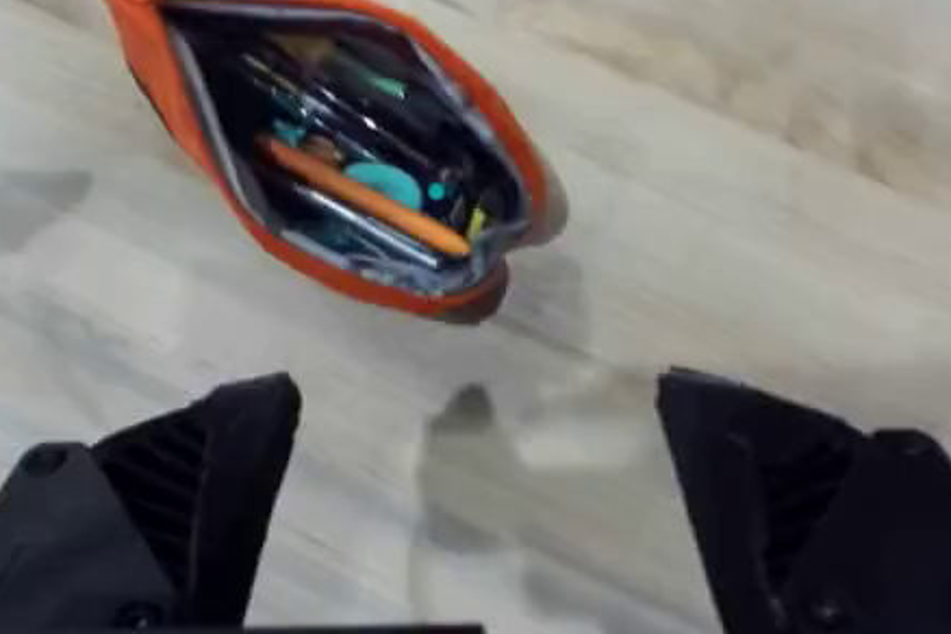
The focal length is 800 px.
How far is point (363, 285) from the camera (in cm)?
31.4
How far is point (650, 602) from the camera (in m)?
0.373
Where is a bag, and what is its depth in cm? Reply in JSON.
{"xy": [335, 140], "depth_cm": 36.7}
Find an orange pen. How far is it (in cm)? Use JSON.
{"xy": [365, 200], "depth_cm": 34.9}
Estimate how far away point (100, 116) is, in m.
0.420
